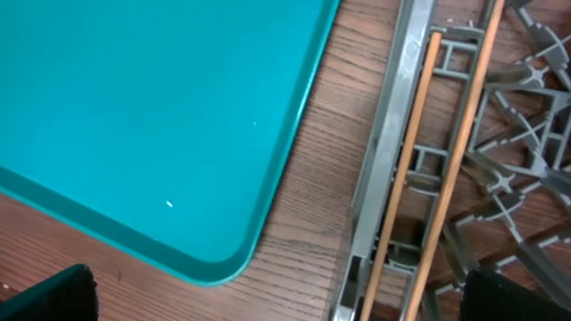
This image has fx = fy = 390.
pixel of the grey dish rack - <400, 92>
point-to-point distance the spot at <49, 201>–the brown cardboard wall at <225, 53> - Not visible.
